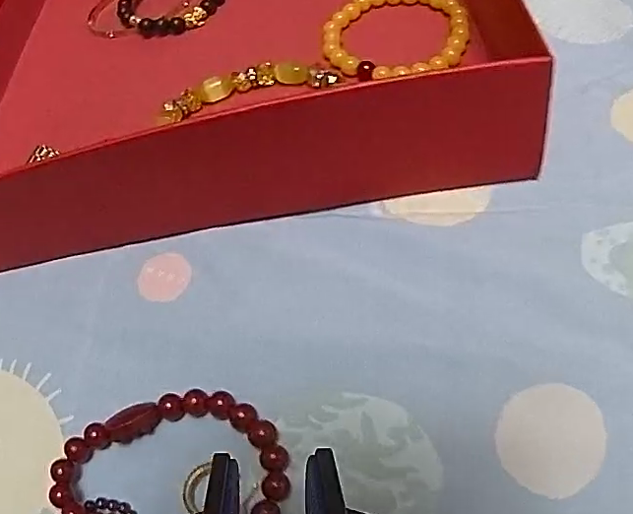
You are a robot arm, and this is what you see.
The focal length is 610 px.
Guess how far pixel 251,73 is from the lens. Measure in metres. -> about 0.239 metres
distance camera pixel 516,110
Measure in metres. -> about 0.165 metres
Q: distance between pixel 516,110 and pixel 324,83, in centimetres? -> about 8.9 centimetres
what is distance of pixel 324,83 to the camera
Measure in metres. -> about 0.232 metres
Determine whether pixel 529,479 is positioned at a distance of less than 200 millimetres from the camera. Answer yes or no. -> yes
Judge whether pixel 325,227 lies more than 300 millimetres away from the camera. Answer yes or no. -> no
